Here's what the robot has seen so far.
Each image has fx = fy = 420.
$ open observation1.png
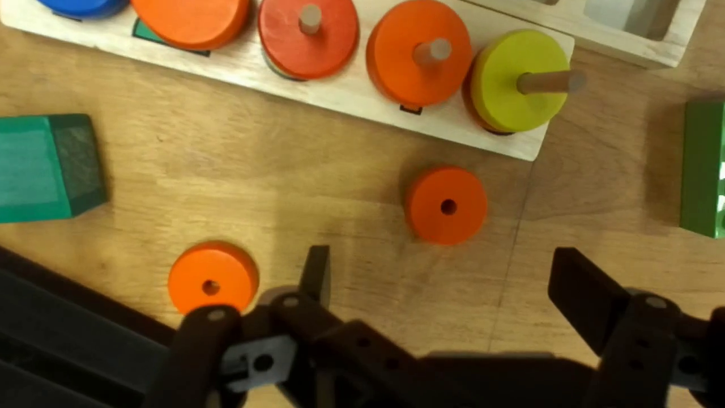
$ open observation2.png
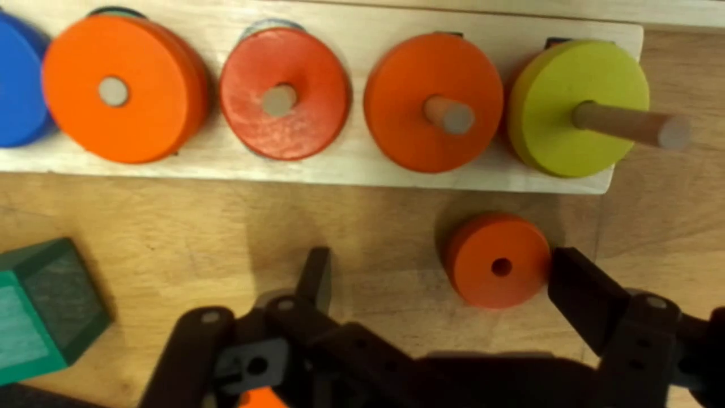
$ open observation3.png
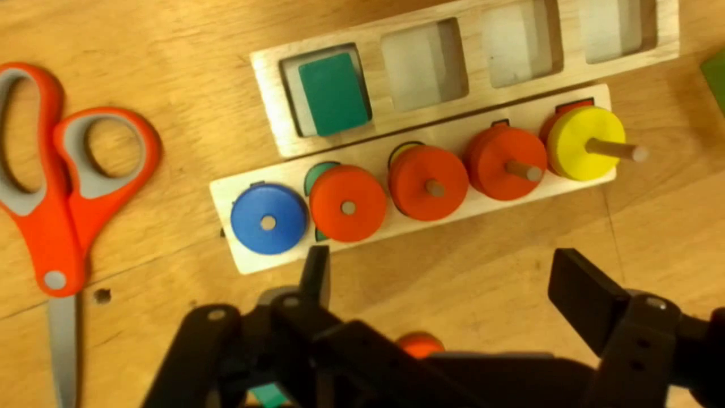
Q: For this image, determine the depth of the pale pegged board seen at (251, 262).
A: Approximately 22 cm.
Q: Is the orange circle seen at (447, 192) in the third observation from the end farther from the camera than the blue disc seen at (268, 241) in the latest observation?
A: Nope.
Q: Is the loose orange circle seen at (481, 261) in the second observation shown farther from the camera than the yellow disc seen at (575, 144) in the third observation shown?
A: Nope.
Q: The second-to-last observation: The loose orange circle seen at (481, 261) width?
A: Approximately 4 cm.
